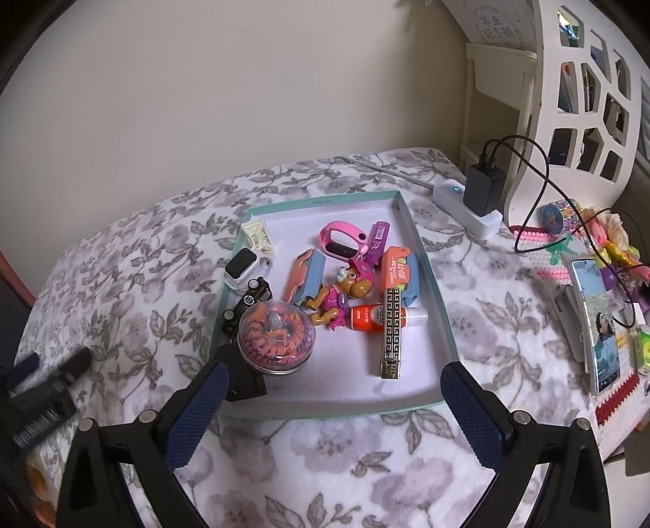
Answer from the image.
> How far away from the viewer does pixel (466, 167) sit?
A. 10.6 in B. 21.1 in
B
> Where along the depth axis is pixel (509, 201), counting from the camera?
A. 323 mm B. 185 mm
A
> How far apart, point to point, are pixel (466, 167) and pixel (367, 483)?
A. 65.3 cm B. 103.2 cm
A
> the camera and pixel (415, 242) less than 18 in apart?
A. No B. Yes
B
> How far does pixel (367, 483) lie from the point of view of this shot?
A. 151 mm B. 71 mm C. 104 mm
A
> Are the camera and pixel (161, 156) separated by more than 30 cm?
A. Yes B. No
A
